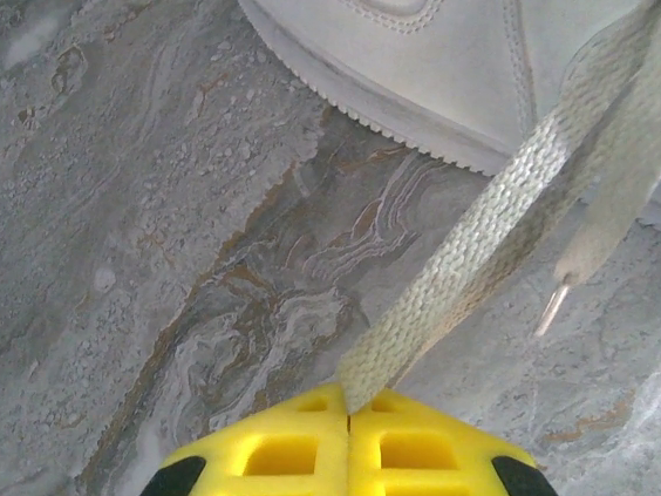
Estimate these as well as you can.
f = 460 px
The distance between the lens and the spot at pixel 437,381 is 17 centimetres.
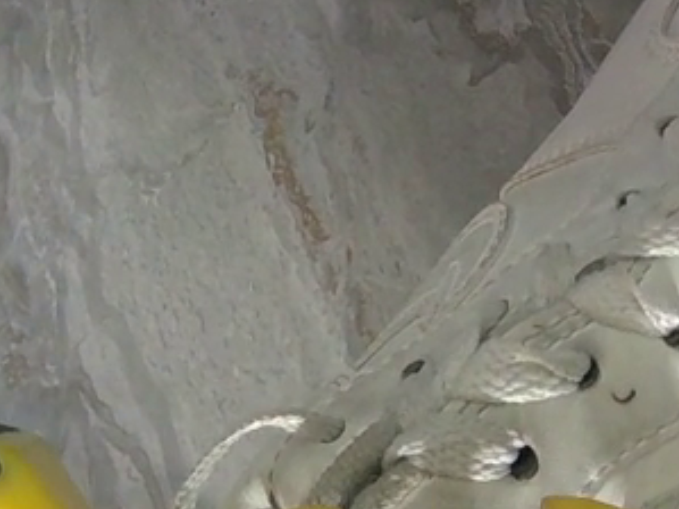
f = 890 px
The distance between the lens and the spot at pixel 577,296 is 11 centimetres.
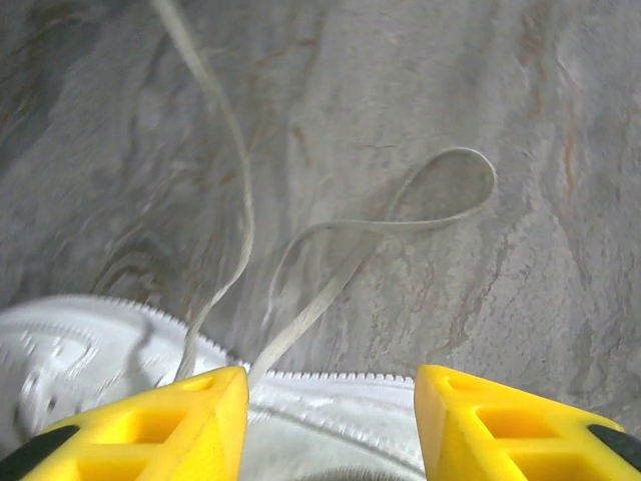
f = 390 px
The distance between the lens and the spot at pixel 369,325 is 21 centimetres.
